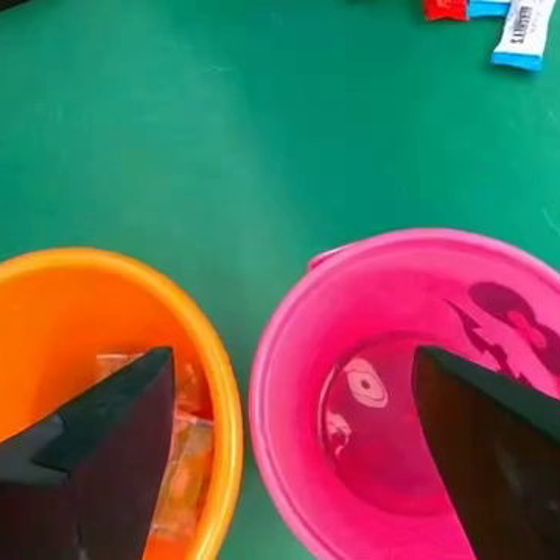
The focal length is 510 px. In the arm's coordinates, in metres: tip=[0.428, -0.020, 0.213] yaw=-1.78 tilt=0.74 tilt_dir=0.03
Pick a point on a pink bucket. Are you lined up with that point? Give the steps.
Pink bucket: pixel (371, 428)
Where the gripper would land if lowered straight down: (346, 435)
Offset right in the picture ≈ 0.015 m
Offset up in the picture ≈ 0.003 m
Picture right, in the arm's axes = (cos(yaw), sin(yaw)) = (cos(-1.78), sin(-1.78)) = (-0.208, -0.978)
Picture up, in the arm's axes = (-sin(yaw), cos(yaw)) = (0.978, -0.208)
Move = offset right * picture right + offset up * picture up = 0.015 * (-0.208, -0.978) + 0.003 * (0.978, -0.208) = (0.000, -0.015) m
Target = tip + move = (0.428, -0.020) + (0.000, -0.015) = (0.428, -0.035) m
Distance to move = sqrt(0.000^2 + (-0.015)^2) = 0.015 m
Lined up (within 0.02 m)? 0.015 < 0.02, so yes
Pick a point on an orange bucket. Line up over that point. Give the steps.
Orange bucket: pixel (45, 358)
Where the gripper would land if lowered straight down: (346, 435)
Offset right in the picture ≈ -0.163 m
Offset up in the picture ≈ 0.038 m
Picture right, in the arm's axes = (cos(yaw), sin(yaw)) = (cos(-1.78), sin(-1.78)) = (-0.208, -0.978)
Picture up, in the arm's axes = (-sin(yaw), cos(yaw)) = (0.978, -0.208)
Move = offset right * picture right + offset up * picture up = -0.163 * (-0.208, -0.978) + 0.038 * (0.978, -0.208) = (0.071, 0.152) m
Target = tip + move = (0.428, -0.020) + (0.071, 0.152) = (0.499, 0.132) m
Distance to move = sqrt(0.071^2 + 0.152^2) = 0.168 m
Already lined up (within 0.02 m)? 0.168 >= 0.02, so no
